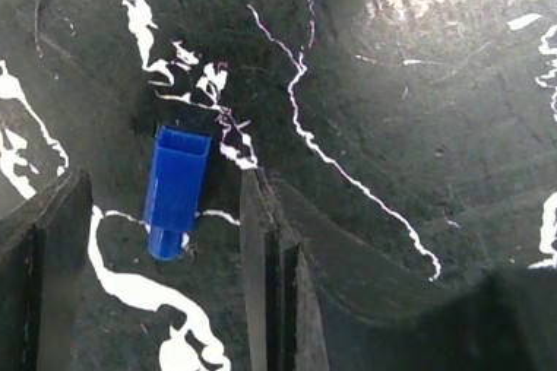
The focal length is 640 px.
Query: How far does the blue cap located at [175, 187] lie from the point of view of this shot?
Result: About 16 cm
